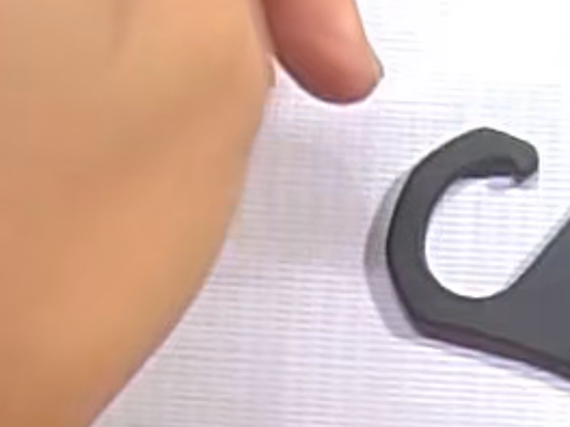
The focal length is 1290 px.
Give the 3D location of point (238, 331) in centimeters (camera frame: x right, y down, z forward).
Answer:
(-0.7, 2.0, 21.9)

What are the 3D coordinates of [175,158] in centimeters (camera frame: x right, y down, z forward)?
(-1.2, -0.6, 14.7)

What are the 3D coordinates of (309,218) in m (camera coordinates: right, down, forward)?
(0.004, 0.001, 0.220)

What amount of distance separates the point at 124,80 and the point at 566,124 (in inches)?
3.84

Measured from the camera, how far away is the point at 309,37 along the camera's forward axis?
0.608ft

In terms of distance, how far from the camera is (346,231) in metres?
0.22

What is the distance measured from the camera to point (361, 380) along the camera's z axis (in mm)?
214

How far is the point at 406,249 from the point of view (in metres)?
0.21

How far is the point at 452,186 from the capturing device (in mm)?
216

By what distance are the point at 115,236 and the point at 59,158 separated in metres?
0.01

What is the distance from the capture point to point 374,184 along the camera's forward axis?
0.22 meters

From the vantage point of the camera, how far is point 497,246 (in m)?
0.21

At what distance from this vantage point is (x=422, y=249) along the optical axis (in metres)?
0.21

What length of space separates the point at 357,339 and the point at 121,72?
88mm

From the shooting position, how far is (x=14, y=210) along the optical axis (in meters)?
0.14
